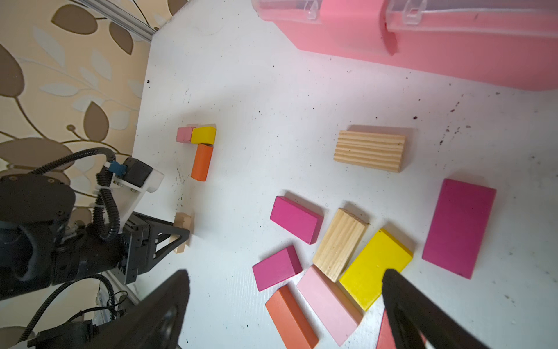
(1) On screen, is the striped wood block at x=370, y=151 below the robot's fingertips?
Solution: No.
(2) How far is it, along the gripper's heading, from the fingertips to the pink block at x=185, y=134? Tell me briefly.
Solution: Estimated 32.0 centimeters.
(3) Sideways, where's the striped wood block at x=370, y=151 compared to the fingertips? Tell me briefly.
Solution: It comes to 8.0 centimeters right.
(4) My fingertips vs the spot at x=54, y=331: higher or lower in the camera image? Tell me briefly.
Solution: In the camera image, the fingertips appear higher than the spot at x=54, y=331.
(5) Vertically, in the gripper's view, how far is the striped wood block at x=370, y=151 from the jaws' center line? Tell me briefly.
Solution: Should be 2.3 centimeters up.
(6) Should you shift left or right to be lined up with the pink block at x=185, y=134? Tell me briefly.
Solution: Left.
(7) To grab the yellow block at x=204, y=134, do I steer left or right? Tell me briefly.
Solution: Going by the photo, left.
